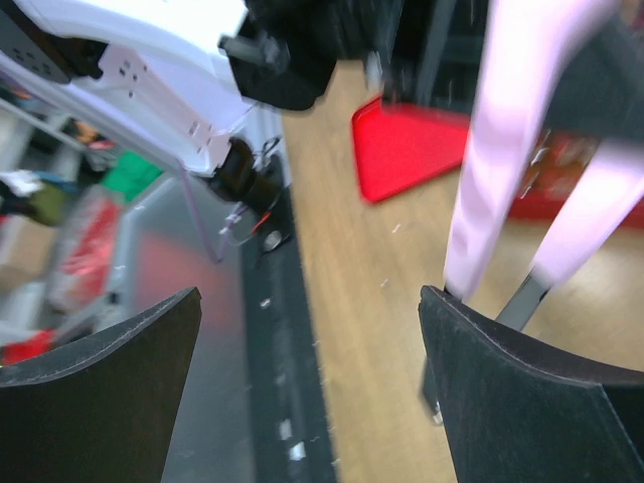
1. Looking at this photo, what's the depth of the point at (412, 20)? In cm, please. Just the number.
15.9
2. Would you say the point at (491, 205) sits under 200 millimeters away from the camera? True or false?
true
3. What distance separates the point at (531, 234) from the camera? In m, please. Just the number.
0.391
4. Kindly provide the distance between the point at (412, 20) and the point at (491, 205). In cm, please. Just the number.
10.0
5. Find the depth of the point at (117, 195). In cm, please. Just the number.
178.3
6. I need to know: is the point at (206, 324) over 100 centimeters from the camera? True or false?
false
